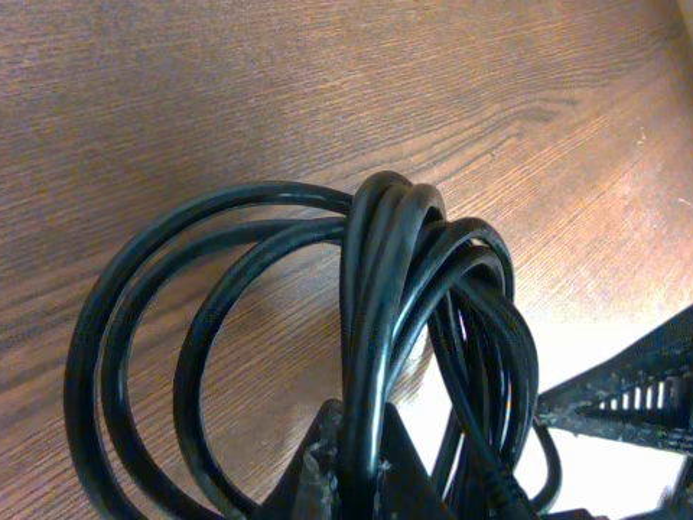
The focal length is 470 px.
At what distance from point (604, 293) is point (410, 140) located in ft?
0.684

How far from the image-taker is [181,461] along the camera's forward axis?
16.7 cm

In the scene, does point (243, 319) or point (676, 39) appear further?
point (676, 39)

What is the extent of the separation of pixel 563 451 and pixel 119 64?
318mm

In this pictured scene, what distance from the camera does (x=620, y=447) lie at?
32.9cm

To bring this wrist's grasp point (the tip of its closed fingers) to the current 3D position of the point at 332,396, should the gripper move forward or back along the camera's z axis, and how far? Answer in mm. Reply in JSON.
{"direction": "forward", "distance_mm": 110}

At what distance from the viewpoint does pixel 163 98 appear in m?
0.186

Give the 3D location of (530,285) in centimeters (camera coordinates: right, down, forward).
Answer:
(12.0, 1.6, 30.0)

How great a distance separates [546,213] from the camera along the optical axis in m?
0.324

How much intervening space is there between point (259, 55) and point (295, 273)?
3.95 inches

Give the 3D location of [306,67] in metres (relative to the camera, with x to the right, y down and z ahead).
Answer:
(-0.019, -0.093, 0.228)

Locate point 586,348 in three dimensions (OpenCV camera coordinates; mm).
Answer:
(172, 63, 326)

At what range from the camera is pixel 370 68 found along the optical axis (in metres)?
0.252

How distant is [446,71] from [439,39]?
0.070ft

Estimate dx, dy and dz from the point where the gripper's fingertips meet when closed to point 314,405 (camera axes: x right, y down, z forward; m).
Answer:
(-0.017, 0.027, 0.104)

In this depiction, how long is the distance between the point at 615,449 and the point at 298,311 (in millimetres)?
272

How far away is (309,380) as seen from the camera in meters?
0.200

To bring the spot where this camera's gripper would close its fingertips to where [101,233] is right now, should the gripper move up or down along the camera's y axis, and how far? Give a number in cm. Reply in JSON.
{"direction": "up", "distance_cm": 4.3}

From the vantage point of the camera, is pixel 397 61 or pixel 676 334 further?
pixel 397 61

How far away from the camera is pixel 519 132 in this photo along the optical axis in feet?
1.054

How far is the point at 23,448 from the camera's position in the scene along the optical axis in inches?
5.67

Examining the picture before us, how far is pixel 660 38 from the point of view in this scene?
0.518m

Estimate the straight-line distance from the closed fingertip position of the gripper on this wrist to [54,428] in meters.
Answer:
0.110

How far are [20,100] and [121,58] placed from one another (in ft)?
0.127

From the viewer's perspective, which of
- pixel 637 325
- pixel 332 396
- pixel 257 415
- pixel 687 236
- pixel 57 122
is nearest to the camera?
pixel 57 122

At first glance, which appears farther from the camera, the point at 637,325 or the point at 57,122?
the point at 637,325

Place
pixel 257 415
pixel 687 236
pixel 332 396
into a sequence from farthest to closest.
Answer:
pixel 687 236 > pixel 332 396 > pixel 257 415
